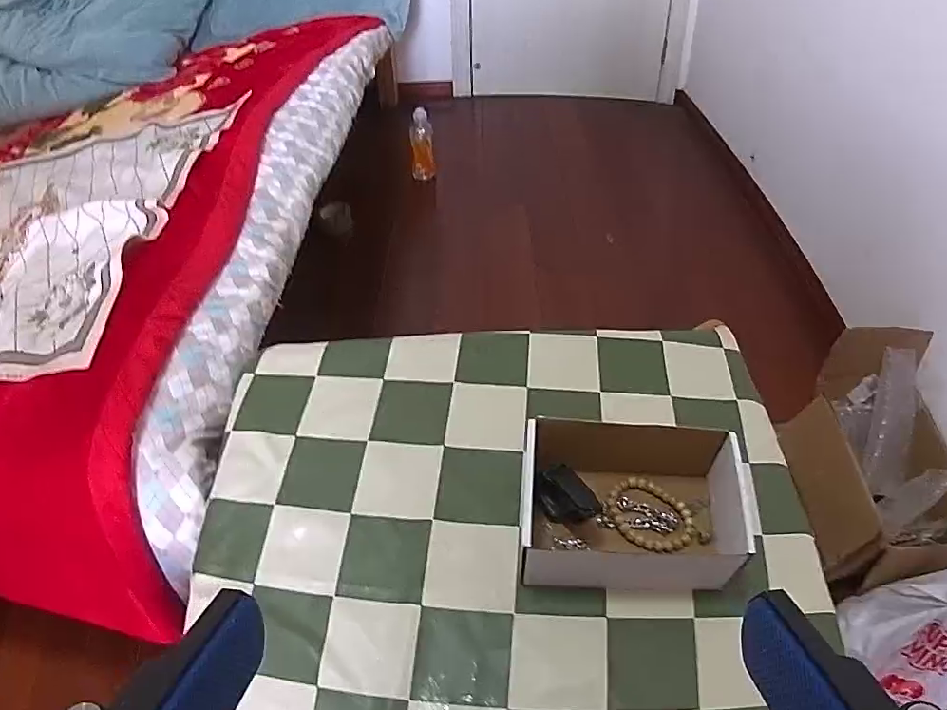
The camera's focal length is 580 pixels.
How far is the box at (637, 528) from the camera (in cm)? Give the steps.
Physical size ≈ 13.9 cm
Edge pixels: (634, 590), (644, 426)
Size in pixels = √((644 - 634)² + (590 - 426)²) = 164 px
Depth = focal length · physical size / size in pixels = 580 · 13.9 / 164 = 49.2 cm
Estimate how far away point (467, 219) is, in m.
1.541
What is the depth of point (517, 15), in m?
1.848
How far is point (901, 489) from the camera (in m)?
0.864
